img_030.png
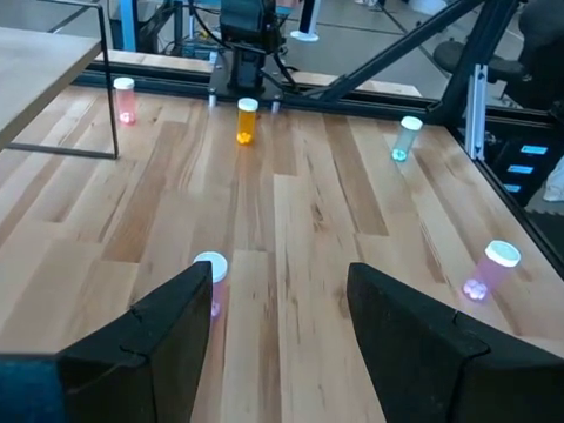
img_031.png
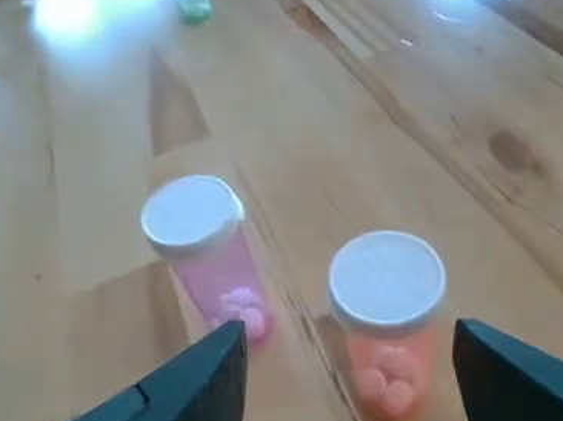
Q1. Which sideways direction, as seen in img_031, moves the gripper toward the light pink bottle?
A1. left

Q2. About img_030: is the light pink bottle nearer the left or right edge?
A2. right

